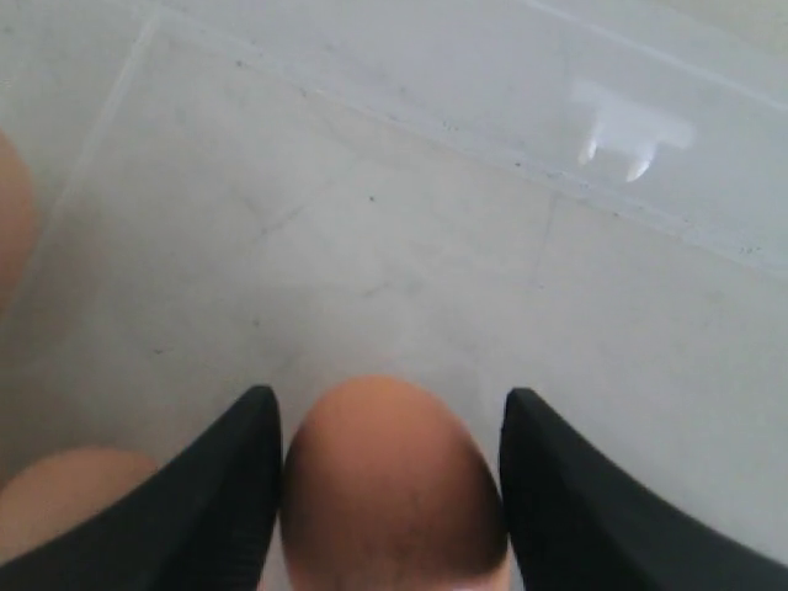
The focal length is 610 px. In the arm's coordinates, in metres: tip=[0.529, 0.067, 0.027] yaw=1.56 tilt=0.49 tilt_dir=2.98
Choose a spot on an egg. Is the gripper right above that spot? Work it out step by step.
Egg: at (390, 486)
Spot straight below the gripper: (389, 432)
Error right in the image ≈ -0.002 m
Error up in the image ≈ -0.007 m
Image right, in the arm's axes = (cos(yaw), sin(yaw)) = (cos(1.56), sin(1.56)) = (0.011, 1.000)
Image up, in the arm's axes = (-sin(yaw), cos(yaw)) = (-1.000, 0.011)
Move = error right × image right + error up × image up = -0.002 × (0.011, 1.000) + (-0.007) × (-1.000, 0.011) = (0.007, -0.002) m
Goal = tip + move = (0.529, 0.067) + (0.007, -0.002) = (0.536, 0.065) m
Length of the move = √(0.007² + (-0.002)²) = 0.007 m
Lined up (within 0.02 m)? 0.007 < 0.02, so yes
